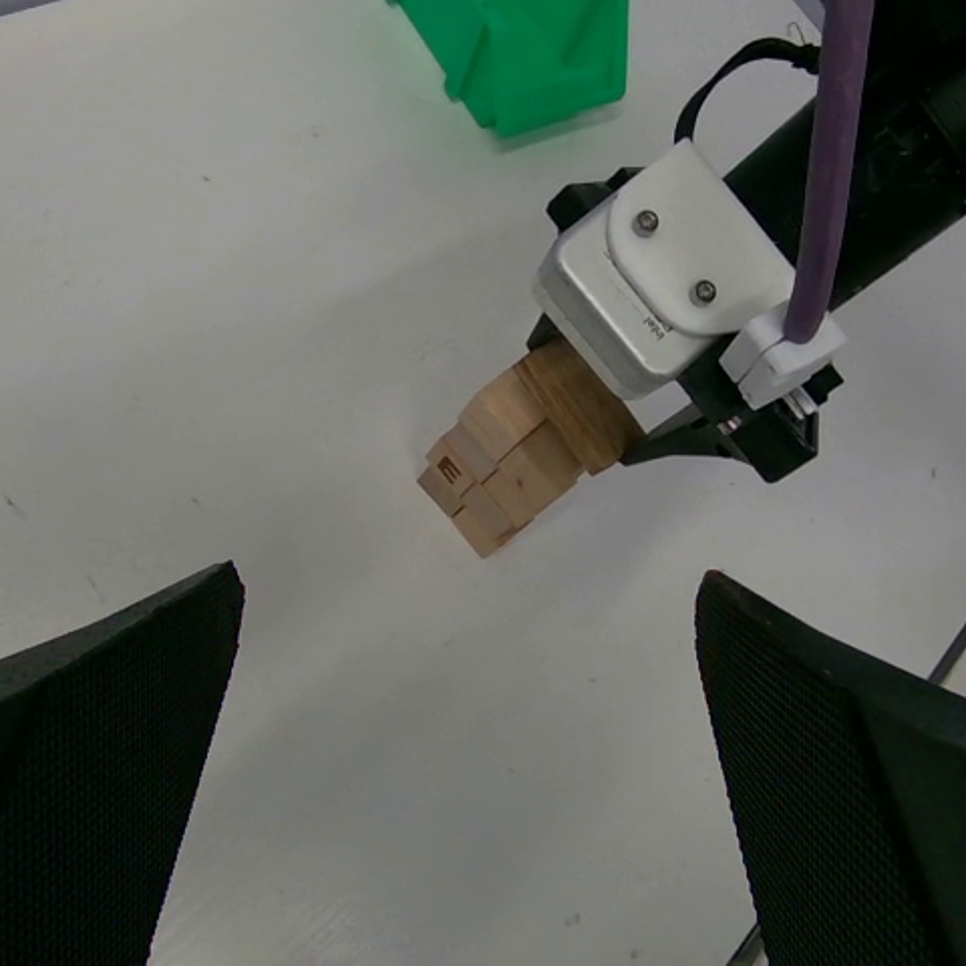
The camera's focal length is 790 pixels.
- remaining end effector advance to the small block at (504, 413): 17.2 centimeters.
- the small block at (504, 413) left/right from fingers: 0.8 centimeters to the right.
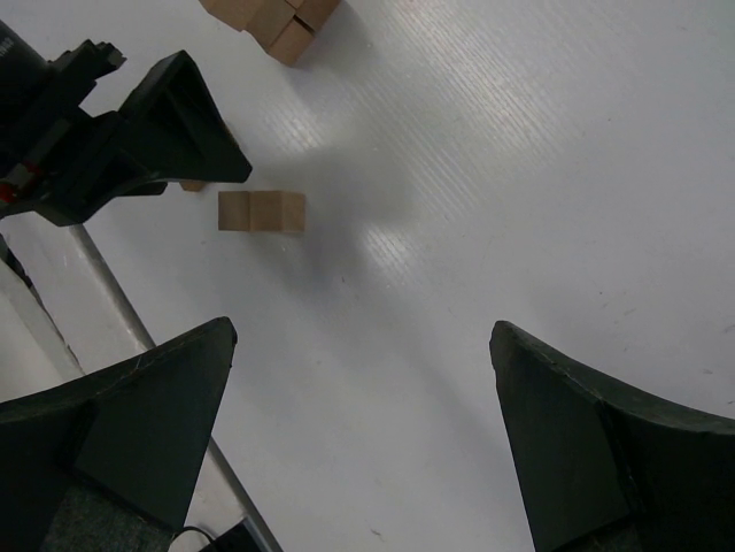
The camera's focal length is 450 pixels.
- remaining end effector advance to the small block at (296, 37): 25.4 centimeters.
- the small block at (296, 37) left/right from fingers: 5.4 centimeters to the left.
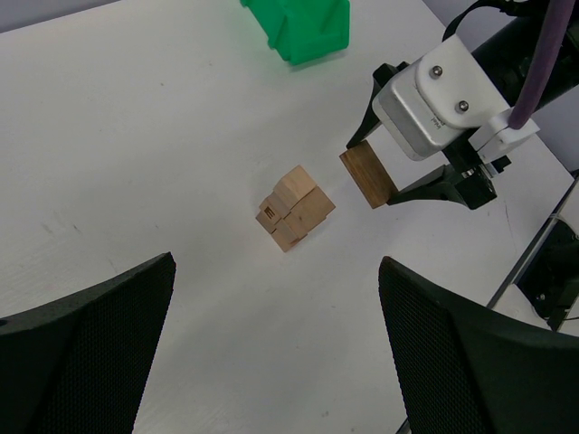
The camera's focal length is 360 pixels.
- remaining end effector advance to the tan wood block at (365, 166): 16.0 centimeters.
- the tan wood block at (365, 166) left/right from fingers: 7.3 centimeters to the right.
